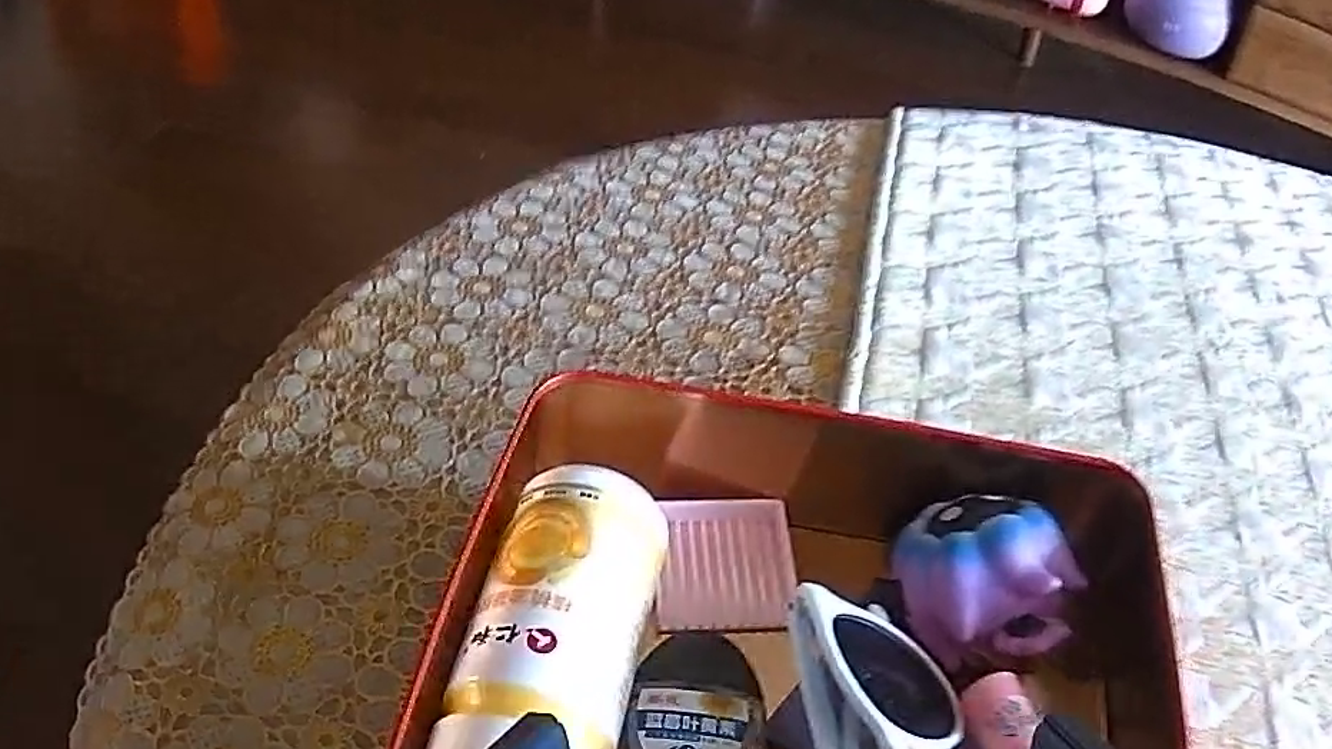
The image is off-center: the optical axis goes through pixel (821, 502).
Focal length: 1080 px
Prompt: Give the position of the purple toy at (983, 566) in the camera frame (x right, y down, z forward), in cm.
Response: (4.9, 2.4, 28.7)

